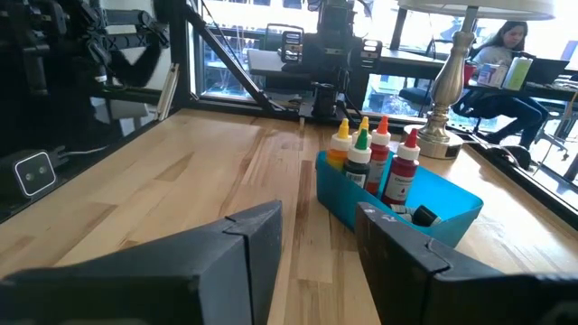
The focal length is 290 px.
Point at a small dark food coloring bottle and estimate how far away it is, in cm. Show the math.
Pixel: (356, 166)
Opposite edges: (352, 180), (367, 136)
Apparent size = √((367 - 352)² + (180 - 136)²) = 46 px
Actual size ≈ 5.6 cm
Distance = focal length × actual size / apparent size = 290 × 5.6 / 46 = 35.3 cm
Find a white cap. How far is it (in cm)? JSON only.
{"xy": [380, 139], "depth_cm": 41.3}
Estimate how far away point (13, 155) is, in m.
0.33
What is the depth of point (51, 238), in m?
0.30
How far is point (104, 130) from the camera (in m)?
0.58
